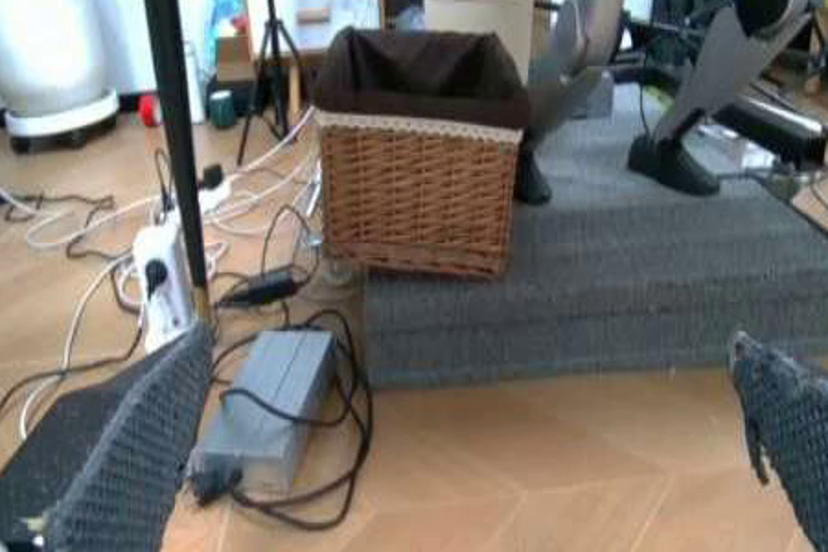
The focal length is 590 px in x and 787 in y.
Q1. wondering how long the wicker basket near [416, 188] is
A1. 27.5 cm

